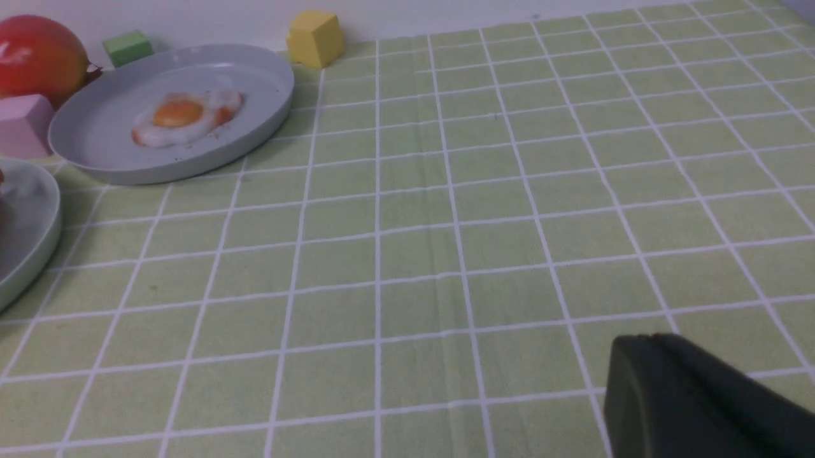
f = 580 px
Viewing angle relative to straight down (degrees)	48
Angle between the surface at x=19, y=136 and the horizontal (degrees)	89
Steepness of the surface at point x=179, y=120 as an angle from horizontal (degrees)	8
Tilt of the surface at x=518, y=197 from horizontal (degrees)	0
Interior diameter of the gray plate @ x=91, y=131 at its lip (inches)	7.0
